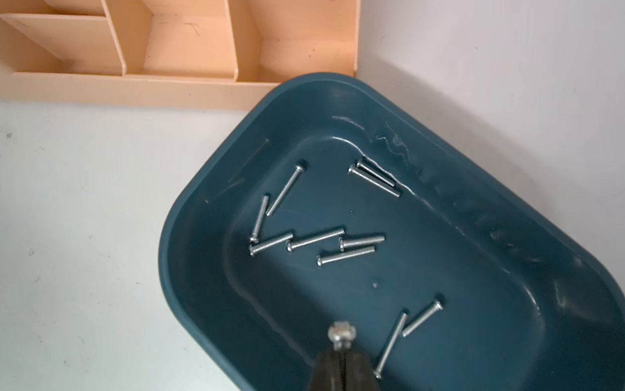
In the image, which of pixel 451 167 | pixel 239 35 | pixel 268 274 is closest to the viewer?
pixel 451 167

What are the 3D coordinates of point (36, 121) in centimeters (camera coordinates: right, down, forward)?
(-23.1, -5.9, 29.2)

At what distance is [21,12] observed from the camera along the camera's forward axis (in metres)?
0.24

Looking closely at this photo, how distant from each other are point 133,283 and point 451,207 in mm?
241

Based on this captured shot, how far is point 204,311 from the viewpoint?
20.0cm

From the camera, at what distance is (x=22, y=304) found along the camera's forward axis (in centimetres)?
26.4

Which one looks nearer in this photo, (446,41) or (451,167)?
(451,167)

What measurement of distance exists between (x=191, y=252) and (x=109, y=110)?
0.498 ft

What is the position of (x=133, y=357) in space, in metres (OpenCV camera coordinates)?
(-0.126, 0.106, 0.249)

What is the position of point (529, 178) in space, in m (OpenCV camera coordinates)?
(0.167, -0.012, 0.244)

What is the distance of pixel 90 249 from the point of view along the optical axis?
0.27m

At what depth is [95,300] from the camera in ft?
0.85

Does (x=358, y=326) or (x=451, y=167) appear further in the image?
(x=358, y=326)

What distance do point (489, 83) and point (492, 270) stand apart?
5.52 inches

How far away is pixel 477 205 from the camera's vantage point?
0.21 meters

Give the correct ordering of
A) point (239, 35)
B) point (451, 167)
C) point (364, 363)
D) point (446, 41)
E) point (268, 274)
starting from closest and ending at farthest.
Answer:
point (364, 363)
point (451, 167)
point (239, 35)
point (268, 274)
point (446, 41)

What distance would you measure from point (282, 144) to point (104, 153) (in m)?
0.15

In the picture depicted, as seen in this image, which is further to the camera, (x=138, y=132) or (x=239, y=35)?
(x=138, y=132)

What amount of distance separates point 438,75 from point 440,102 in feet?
0.07

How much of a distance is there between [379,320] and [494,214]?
10.2 centimetres

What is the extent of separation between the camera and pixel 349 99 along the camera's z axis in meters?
0.22

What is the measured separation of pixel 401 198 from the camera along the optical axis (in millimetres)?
249

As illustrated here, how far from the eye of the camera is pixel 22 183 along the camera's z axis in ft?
0.93
